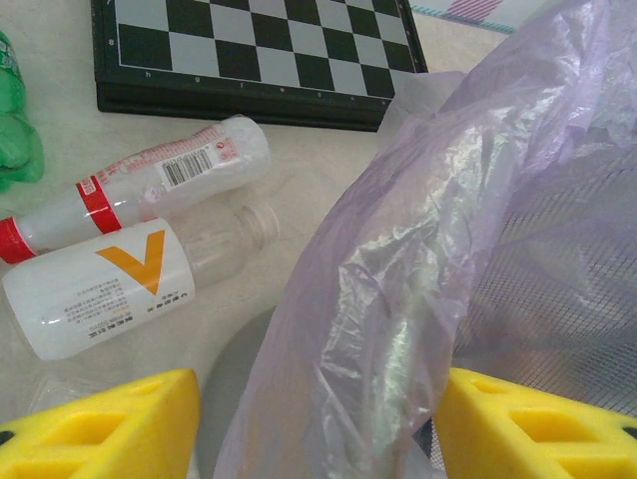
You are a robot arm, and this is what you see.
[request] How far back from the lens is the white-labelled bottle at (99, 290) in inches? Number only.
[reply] 9.2
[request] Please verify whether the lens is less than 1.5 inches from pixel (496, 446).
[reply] no
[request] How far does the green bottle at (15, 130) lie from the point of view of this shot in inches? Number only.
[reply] 10.0
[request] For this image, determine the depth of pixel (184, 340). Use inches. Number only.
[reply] 12.2
